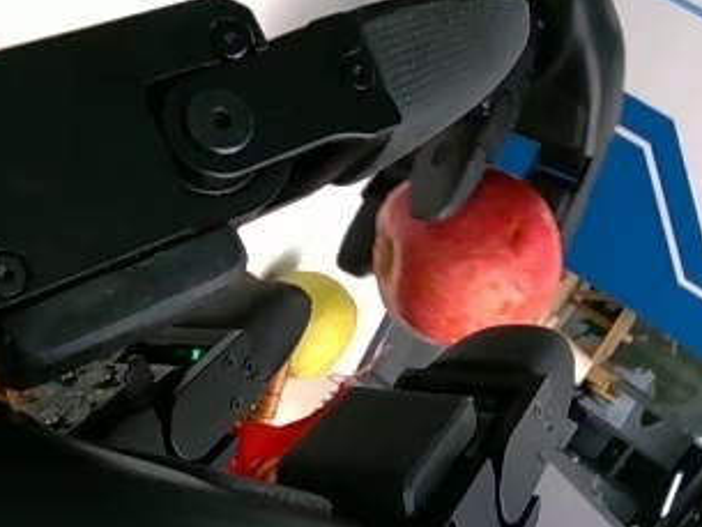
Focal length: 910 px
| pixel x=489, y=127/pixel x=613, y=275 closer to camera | Pixel x=489, y=127. |
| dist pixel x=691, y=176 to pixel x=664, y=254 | 11.2 centimeters. |
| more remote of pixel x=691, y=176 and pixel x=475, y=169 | Pixel x=691, y=176. |
